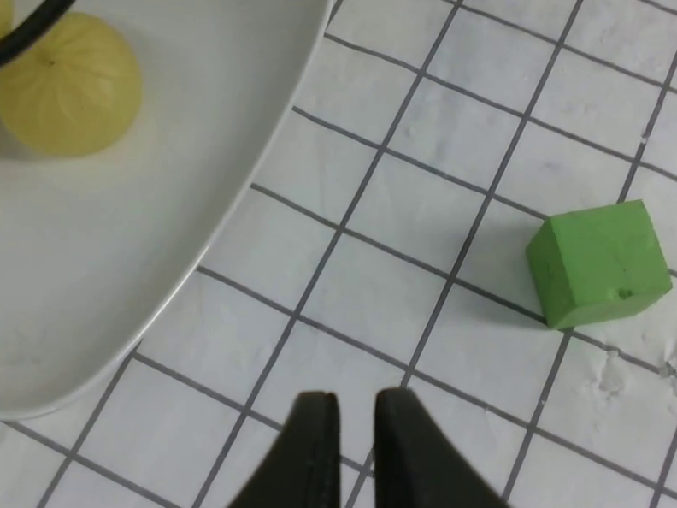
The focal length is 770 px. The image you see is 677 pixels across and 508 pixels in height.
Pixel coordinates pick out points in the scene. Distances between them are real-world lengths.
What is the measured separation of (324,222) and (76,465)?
0.128m

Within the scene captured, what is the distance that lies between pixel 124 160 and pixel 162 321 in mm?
69

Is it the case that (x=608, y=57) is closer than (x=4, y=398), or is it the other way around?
(x=4, y=398)

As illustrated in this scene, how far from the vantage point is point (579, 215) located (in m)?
0.273

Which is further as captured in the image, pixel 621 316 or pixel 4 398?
pixel 621 316

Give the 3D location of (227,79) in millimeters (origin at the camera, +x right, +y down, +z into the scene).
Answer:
(-47, -74, 325)

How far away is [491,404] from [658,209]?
10.6 cm

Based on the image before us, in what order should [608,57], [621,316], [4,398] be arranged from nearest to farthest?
[4,398], [621,316], [608,57]

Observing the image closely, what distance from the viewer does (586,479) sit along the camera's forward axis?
0.907ft

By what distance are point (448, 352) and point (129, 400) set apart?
0.119 m

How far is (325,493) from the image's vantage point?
0.281 ft

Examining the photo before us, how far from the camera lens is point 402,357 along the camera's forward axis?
0.291 metres

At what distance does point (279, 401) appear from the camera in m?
0.284

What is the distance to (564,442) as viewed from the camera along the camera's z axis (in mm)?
281

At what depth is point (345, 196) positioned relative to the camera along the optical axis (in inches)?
12.35

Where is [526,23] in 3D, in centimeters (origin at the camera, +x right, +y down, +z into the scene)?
(8.3, -10.2, 34.5)

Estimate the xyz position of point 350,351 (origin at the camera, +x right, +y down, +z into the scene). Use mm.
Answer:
(4, 37, 291)

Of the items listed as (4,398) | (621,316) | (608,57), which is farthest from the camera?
(608,57)

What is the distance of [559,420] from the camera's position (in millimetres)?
283

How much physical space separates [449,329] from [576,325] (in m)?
0.047

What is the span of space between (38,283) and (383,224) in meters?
0.134

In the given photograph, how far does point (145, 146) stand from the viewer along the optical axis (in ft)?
1.028

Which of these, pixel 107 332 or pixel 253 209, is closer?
pixel 107 332
